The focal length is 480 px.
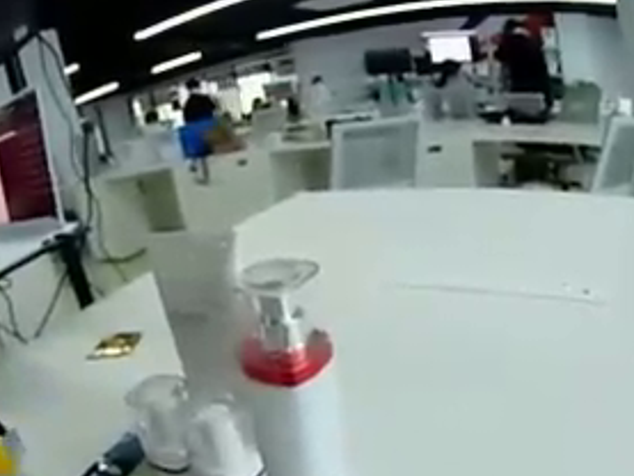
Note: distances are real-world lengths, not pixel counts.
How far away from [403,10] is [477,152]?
3329mm

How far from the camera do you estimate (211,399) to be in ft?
0.692

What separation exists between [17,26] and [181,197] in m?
2.675

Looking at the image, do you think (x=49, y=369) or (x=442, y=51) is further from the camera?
(x=442, y=51)

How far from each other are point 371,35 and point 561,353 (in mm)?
5404

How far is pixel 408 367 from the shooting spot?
0.433 meters

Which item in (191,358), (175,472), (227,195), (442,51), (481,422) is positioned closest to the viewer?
(175,472)

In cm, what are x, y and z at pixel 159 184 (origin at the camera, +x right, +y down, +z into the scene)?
(-115.6, -42.7, 346.1)

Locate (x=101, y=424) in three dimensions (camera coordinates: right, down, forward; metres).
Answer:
(-0.199, 0.173, 0.392)

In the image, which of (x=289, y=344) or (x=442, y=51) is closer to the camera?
(x=289, y=344)

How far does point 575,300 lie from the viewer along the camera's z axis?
1.696 ft

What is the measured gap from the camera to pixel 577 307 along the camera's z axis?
0.501 metres

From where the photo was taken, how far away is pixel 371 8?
509.5 centimetres

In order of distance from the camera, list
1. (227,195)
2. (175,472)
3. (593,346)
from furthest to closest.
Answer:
(227,195) → (593,346) → (175,472)

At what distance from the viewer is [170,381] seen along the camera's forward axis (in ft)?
0.747

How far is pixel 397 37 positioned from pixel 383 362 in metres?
5.379

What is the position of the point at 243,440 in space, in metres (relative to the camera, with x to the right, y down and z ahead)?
(-0.031, 0.092, 0.203)

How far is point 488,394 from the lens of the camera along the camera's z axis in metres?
0.374

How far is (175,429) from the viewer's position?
8.08 inches

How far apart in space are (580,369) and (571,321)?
9.6 cm

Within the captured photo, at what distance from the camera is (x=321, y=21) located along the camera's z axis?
5218 mm

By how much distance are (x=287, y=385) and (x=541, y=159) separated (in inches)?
126.38
